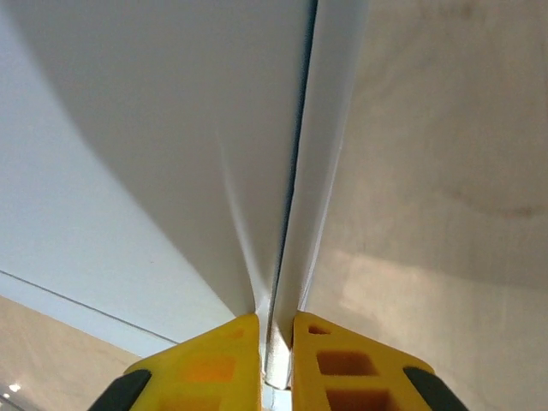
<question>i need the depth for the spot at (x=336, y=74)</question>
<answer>10 centimetres</answer>
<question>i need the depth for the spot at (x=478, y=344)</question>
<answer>11 centimetres</answer>
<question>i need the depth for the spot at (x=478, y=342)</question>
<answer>11 centimetres</answer>
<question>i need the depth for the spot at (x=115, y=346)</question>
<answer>18 centimetres</answer>
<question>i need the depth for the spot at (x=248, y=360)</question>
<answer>7 centimetres</answer>
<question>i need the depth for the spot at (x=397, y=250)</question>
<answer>11 centimetres</answer>
